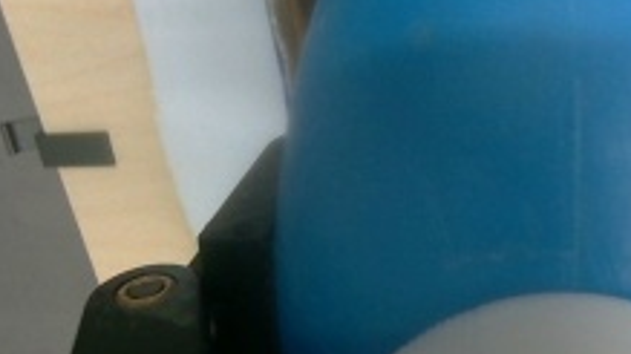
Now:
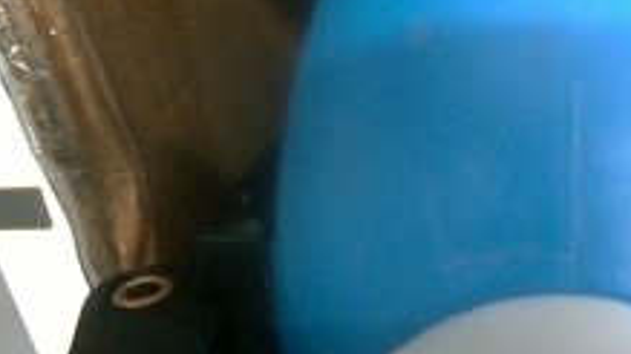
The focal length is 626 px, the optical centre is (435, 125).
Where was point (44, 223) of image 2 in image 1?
[110, 161]
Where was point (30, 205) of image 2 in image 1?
[98, 146]
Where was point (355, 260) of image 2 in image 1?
moved
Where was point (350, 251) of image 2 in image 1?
moved
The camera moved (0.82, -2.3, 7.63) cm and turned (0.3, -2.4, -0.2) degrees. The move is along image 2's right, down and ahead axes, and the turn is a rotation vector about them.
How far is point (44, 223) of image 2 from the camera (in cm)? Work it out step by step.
Match in image 1: (110, 161)
Lens distortion: small
With the camera's turn undone = (110, 161) rotated by (-0.3, 2.4, 0.2) degrees = (142, 162)
Shift in x = 142 − 44 = 98 px
Pixels from centre = 142 − 435 = -293 px
Depth = (focal length × move right − pixels from centre × move ahead) ÷ shift = (626 × 0.82 − (-293) × 7.63) ÷ 98 = (513.32 − (-2235.59)) ÷ 98 = 2748.91 ÷ 98 = 28.1 cm
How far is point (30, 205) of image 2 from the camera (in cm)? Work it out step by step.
Match in image 1: (98, 146)
Lens distortion: small
With the camera's turn undone = (98, 146) rotated by (-0.3, 2.4, 0.2) degrees = (131, 148)
Shift in x = 131 − 30 = 101 px
Pixels from centre = 131 − 435 = -304 px
Depth = (focal length × move right − pixels from centre × move ahead) ÷ shift = (626 × 0.82 − (-304) × 7.63) ÷ 101 = (513.32 − (-2319.52)) ÷ 101 = 2832.84 ÷ 101 = 28.0 cm
